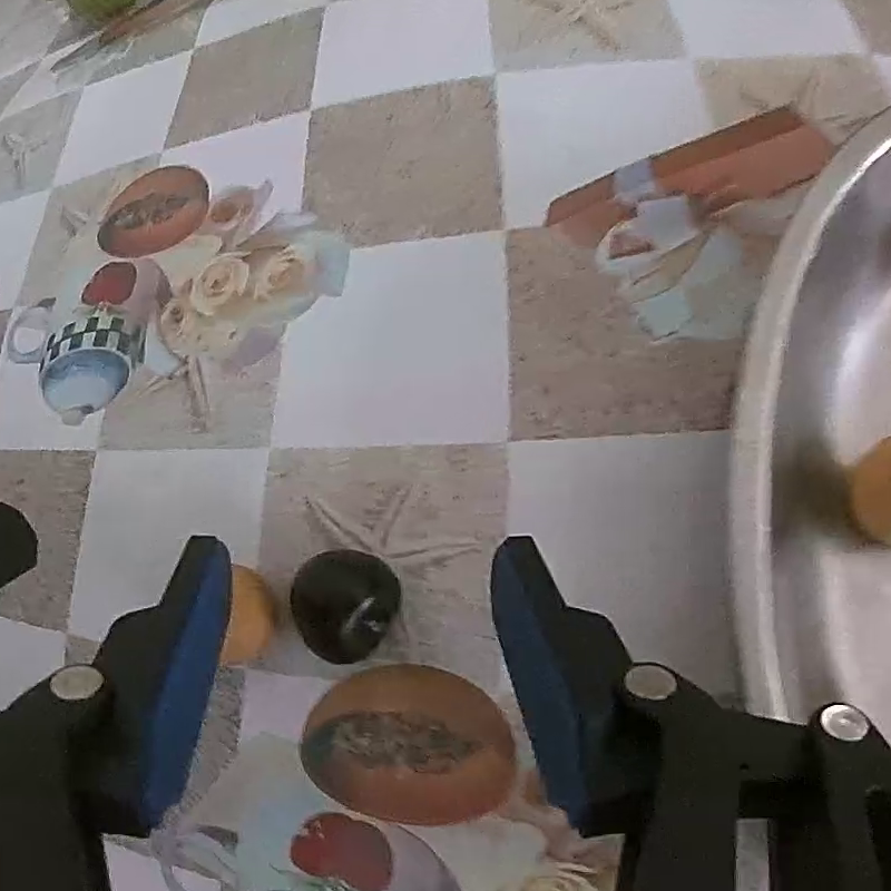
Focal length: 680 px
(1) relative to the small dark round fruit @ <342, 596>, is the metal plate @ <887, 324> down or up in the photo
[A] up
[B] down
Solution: A
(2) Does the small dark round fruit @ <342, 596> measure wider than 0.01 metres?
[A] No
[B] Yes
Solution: B
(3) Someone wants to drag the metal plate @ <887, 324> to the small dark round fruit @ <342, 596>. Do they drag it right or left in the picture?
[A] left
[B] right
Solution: A
